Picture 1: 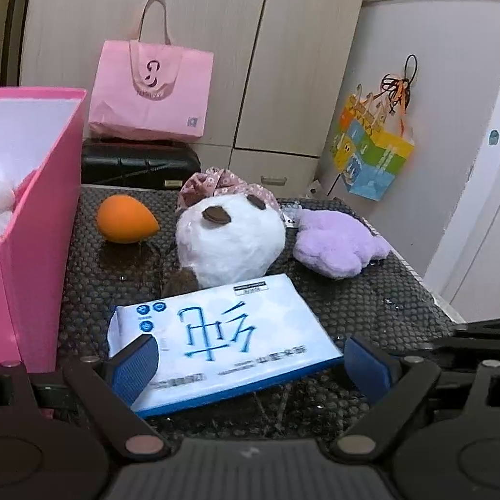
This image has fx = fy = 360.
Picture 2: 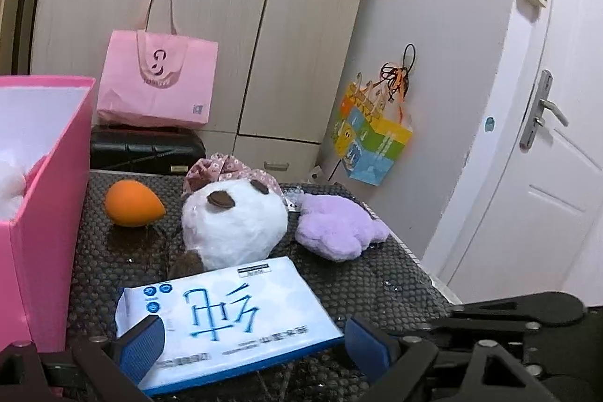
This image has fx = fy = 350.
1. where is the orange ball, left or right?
Left
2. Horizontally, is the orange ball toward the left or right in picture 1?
Left
